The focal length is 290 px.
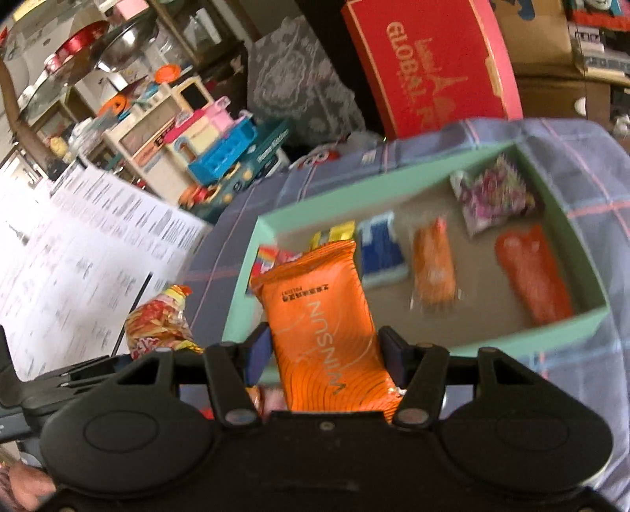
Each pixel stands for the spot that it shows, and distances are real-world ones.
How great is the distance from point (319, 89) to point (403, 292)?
0.873 metres

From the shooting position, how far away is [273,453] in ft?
0.149

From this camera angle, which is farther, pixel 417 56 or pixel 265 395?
pixel 417 56

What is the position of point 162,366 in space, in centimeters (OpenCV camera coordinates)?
(-4.8, 3.1, 7.3)

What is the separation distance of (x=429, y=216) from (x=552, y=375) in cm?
23.6

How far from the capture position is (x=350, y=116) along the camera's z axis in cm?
94.2

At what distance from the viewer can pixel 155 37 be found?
81.8 centimetres

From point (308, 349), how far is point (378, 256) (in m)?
0.219

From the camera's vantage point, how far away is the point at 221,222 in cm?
62.0

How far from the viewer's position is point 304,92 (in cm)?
94.0

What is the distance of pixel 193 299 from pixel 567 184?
611mm

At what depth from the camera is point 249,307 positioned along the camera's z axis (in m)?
0.365

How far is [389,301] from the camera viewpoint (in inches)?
12.04

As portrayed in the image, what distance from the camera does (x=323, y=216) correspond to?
0.412 metres

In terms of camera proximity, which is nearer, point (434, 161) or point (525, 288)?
point (525, 288)

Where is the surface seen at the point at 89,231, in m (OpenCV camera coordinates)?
(-0.577, -0.070, 0.542)

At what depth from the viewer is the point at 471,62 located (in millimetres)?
458

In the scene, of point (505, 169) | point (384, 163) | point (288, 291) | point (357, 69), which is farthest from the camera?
point (357, 69)

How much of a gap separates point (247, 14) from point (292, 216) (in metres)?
1.314

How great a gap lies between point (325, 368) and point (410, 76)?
0.642 m

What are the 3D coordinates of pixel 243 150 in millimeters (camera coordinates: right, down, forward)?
(-295, -396, 977)

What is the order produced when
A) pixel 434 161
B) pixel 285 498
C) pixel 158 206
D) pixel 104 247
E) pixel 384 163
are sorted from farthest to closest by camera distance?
pixel 158 206, pixel 104 247, pixel 384 163, pixel 434 161, pixel 285 498

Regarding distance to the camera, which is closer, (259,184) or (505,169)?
(505,169)
